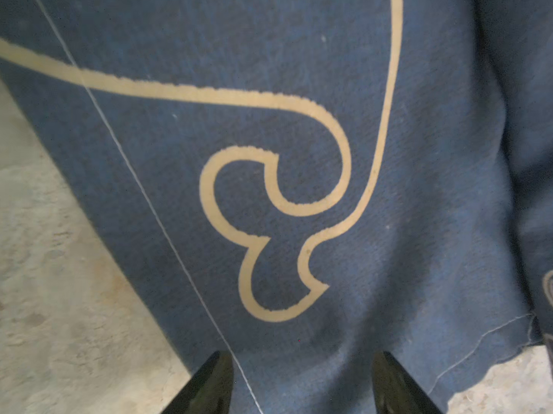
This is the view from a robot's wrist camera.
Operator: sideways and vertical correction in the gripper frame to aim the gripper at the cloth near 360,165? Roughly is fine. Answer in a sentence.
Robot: To center the cloth near 360,165 on the tool axis, the gripper moves 0.02 m right and 0.06 m up.
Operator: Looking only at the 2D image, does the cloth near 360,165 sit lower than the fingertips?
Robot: No.
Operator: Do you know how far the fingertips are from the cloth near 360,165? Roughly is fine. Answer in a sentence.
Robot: The distance from the fingertips to the cloth near 360,165 is 0.07 m.
